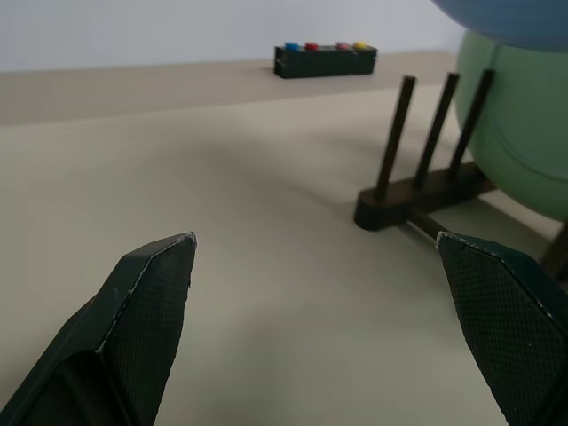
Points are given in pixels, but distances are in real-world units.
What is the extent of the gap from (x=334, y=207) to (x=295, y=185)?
0.036 m

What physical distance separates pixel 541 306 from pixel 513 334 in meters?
0.010

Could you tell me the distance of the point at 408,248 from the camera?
0.739 feet

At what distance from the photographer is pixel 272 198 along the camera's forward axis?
0.837 ft

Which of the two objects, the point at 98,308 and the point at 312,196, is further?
the point at 312,196

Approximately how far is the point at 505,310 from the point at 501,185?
18.8 cm

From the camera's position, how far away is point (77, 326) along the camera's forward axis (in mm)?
59

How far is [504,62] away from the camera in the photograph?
0.687 feet

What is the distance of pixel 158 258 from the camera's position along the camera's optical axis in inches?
2.99

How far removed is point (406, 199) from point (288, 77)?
0.385 metres

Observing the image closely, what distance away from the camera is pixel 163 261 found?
0.259 ft

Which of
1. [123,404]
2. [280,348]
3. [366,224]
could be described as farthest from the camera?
[366,224]

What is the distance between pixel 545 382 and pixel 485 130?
8.08 inches

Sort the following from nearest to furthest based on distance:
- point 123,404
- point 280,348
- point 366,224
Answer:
point 123,404
point 280,348
point 366,224

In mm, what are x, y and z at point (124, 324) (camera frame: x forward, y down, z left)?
(61, 19, 28)

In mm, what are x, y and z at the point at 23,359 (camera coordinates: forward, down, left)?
(133, 56, 101)

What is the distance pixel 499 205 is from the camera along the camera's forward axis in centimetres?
28.0

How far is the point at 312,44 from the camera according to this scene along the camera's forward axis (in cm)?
55.5

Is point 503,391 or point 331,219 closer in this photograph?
point 503,391

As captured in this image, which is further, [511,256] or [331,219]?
[331,219]

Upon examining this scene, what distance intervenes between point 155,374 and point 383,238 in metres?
0.185

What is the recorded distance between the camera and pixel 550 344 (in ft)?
0.196

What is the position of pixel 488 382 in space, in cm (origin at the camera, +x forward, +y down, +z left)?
(7.7, 3.7, -4.5)
